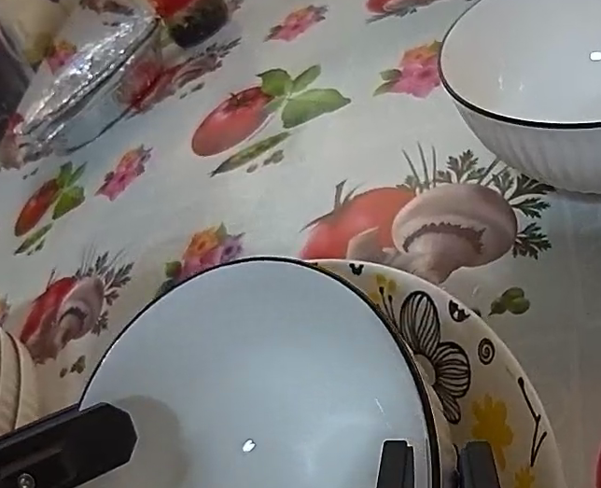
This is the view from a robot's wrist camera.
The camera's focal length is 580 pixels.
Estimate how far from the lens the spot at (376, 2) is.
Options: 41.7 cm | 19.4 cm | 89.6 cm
41.7 cm
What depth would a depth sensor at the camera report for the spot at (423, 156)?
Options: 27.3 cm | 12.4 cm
27.3 cm
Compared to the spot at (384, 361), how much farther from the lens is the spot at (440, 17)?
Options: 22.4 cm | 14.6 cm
22.4 cm
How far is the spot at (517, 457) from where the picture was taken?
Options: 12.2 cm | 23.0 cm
12.2 cm
